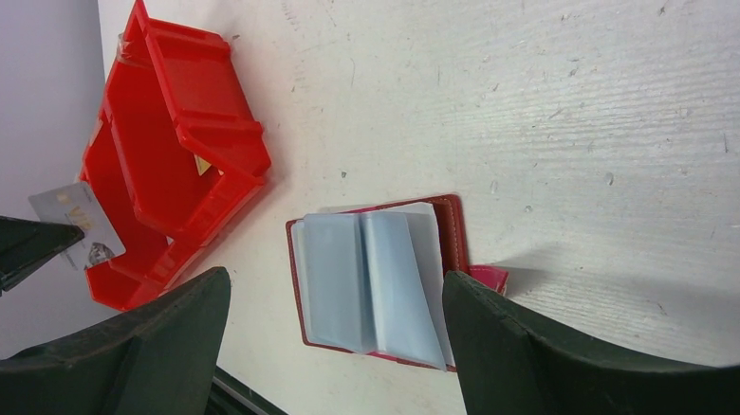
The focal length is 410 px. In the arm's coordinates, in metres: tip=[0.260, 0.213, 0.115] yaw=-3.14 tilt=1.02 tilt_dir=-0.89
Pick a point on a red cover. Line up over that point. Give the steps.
Red cover: at (445, 203)
Going straight down, the gripper lands at: (481, 239)
Offset right in the image ≈ -0.022 m
Offset up in the image ≈ 0.018 m
Image right, in the arm's axes = (cos(yaw), sin(yaw)) = (cos(-3.14), sin(-3.14)) = (-1.000, -0.002)
Image up, in the arm's axes = (-sin(yaw), cos(yaw)) = (0.002, -1.000)
Move = offset right × image right + offset up × image up = -0.022 × (-1.000, -0.002) + 0.018 × (0.002, -1.000) = (0.022, -0.018) m
Target = tip + move = (0.260, 0.213) + (0.022, -0.018) = (0.282, 0.195) m
Distance to move = √(0.022² + (-0.018)²) = 0.028 m
Lined up before moving (within 0.02 m)? 0.028 ≥ 0.02, so no
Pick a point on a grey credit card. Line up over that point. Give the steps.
Grey credit card: at (65, 206)
Going straight down, the gripper lands at: (481, 239)
Offset right in the image ≈ -0.375 m
Offset up in the image ≈ 0.000 m
Image right, in the arm's axes = (cos(yaw), sin(yaw)) = (cos(-3.14), sin(-3.14)) = (-1.000, -0.002)
Image up, in the arm's axes = (-sin(yaw), cos(yaw)) = (0.002, -1.000)
Move = offset right × image right + offset up × image up = -0.375 × (-1.000, -0.002) + 0.000 × (0.002, -1.000) = (0.375, 0.001) m
Target = tip + move = (0.260, 0.213) + (0.375, 0.001) = (0.635, 0.214) m
Distance to move = √(0.375² + 0.001²) = 0.375 m
Lined up before moving (within 0.02 m)? 0.375 ≥ 0.02, so no
